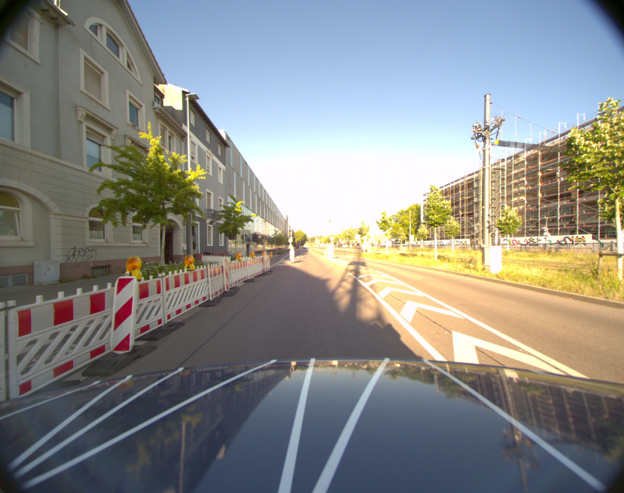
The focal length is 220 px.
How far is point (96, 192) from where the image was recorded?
379 inches

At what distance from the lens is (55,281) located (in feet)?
29.2

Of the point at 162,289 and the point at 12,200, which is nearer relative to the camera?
the point at 162,289

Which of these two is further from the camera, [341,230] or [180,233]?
[341,230]

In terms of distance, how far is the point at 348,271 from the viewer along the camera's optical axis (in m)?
13.2

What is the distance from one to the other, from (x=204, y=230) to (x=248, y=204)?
63.0 ft

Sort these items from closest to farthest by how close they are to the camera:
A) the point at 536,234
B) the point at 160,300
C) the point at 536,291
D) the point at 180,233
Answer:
1. the point at 160,300
2. the point at 536,291
3. the point at 180,233
4. the point at 536,234

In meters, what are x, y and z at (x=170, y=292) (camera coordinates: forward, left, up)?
(4.55, 2.96, -0.90)

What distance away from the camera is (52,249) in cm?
902

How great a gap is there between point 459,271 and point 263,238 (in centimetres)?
5876

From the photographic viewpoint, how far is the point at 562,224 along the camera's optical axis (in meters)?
39.1

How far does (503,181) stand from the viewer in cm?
5026

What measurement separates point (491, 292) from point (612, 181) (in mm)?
5318

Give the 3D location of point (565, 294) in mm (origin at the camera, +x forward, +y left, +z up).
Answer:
(6350, -7323, -1306)

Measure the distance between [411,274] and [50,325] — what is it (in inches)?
490

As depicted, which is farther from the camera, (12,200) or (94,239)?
(94,239)

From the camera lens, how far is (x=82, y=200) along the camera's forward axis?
33.5ft

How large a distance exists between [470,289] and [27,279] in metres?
16.3

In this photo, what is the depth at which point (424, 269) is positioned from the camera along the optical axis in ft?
44.5

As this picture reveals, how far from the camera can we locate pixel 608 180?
6822 mm

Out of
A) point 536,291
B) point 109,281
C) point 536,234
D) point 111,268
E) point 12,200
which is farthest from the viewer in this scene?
point 536,234

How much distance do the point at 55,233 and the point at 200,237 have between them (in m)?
12.8

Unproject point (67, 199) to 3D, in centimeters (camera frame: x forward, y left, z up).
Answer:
(955, 1073, 215)
